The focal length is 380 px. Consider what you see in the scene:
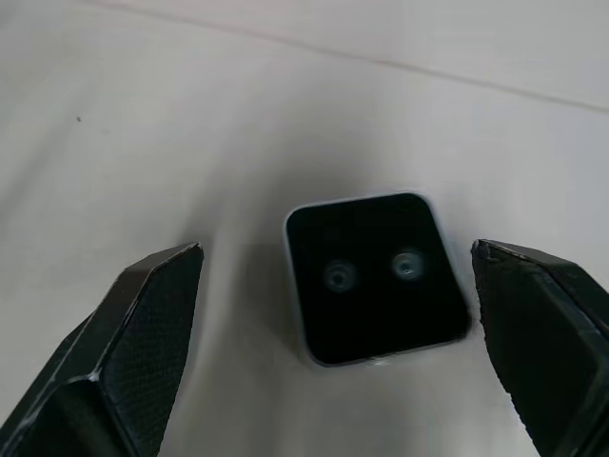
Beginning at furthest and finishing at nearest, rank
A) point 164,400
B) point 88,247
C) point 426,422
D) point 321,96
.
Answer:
point 321,96
point 88,247
point 426,422
point 164,400

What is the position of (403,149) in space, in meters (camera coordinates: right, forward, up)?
(0.039, 0.141, 0.029)

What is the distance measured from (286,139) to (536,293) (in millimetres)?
98

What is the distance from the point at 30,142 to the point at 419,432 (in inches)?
6.12

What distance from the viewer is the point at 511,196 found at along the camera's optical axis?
0.131 metres

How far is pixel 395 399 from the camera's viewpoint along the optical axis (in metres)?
0.097

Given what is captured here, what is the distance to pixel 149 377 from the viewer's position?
67mm

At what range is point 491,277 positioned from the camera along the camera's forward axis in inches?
3.44

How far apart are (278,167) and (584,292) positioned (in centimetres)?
9.6

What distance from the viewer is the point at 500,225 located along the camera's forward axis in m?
0.124

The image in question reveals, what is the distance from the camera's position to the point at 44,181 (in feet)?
0.416

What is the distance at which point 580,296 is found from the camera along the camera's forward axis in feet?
0.209

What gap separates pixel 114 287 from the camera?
68mm

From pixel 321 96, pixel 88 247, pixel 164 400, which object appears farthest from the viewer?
pixel 321 96

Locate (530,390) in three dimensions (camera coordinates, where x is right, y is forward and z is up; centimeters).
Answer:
(4.4, 7.1, -3.1)

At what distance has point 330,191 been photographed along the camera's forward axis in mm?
130

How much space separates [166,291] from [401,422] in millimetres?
66

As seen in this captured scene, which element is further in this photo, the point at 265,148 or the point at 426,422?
the point at 265,148

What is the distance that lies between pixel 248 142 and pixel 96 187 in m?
0.054

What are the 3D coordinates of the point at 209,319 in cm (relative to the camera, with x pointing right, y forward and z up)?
(-2.6, 10.7, -2.6)

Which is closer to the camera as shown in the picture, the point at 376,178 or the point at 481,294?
the point at 481,294

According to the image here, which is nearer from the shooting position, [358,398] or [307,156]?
[358,398]
